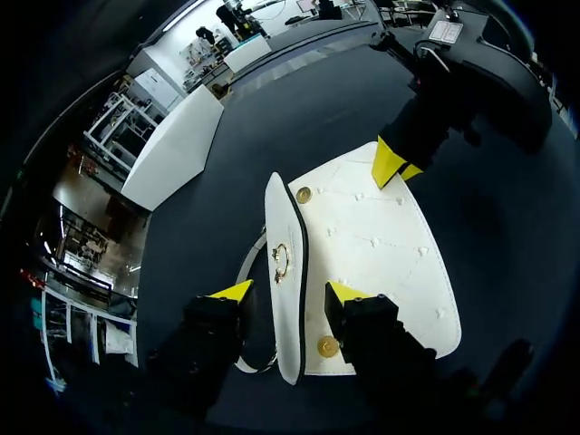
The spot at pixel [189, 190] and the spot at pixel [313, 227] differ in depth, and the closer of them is the spot at pixel [313, 227].
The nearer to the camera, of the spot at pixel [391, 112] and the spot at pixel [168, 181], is the spot at pixel [391, 112].
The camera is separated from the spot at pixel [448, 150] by 179 millimetres.
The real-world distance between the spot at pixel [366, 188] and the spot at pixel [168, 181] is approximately 509 millimetres.
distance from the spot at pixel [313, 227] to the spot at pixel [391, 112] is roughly 243 millimetres
